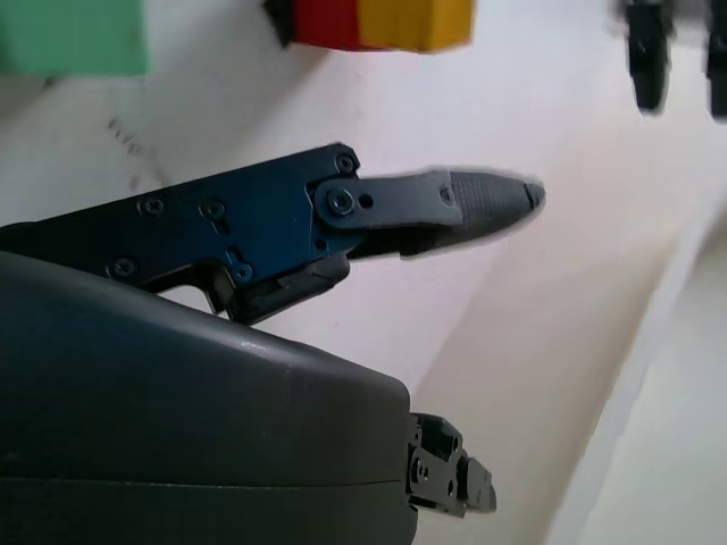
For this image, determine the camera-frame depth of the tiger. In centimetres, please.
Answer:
I don't see any tiger in this image.
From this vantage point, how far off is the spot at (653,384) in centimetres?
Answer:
77.1 cm
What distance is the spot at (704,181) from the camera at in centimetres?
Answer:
84.9 cm
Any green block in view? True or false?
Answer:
true
